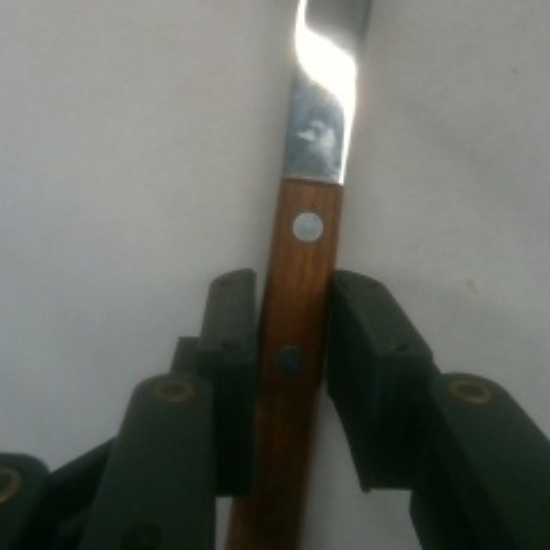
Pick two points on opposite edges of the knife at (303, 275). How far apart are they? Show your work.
True span ≈ 1.2 cm
Edge pixels: (269, 271), (330, 279)
Span in the image = √((330 - 269)² + (279 - 271)²) = 62 px
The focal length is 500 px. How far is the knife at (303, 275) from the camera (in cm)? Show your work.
Depth = focal length × true span / span in the image = 500 × 1.2 / 62 = 9.7 cm
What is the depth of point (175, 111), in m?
0.118
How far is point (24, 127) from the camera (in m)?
0.121
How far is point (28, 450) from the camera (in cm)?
11.8
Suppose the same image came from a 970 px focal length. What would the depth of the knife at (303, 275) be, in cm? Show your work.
Depth = focal length × true span / span in the image = 970 × 1.2 / 62 = 18.8 cm
